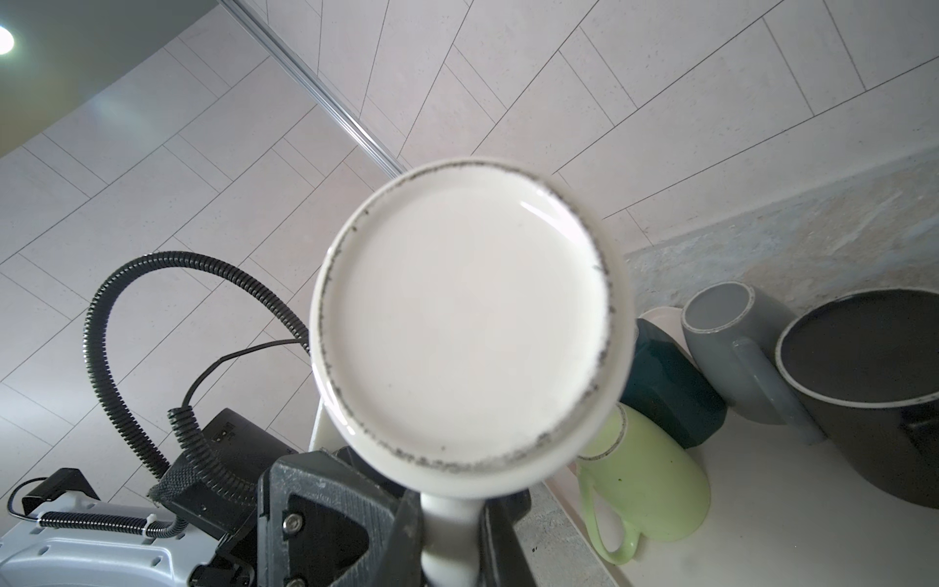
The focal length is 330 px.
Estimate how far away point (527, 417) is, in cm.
5.7
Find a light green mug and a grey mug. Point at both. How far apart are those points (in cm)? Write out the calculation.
Light green mug: pixel (634, 465), depth ≈ 25.9 cm
Grey mug: pixel (735, 321), depth ≈ 24.7 cm
Gap across the image ≈ 12.8 cm
Depth gap = 25.9 - 24.7 = 1.2 cm
Total distance = sqrt(gap across the image^2 + depth gap^2) = sqrt(12.8^2 + 1.2^2) = 12.9 cm
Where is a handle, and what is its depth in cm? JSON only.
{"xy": [748, 351], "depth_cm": 24.4}
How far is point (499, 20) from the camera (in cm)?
47.4
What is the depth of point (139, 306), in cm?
62.9
